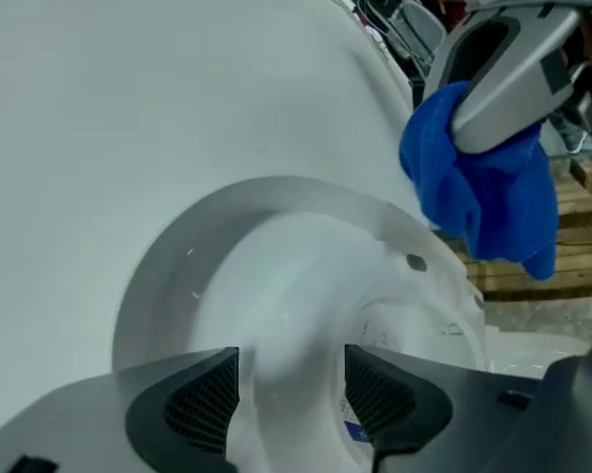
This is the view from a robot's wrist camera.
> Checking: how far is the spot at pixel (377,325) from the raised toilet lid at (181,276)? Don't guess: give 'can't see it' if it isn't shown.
219 mm
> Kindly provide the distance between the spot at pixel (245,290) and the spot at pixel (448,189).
153 mm
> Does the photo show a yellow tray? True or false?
false
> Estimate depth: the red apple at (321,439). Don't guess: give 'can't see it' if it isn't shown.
can't see it
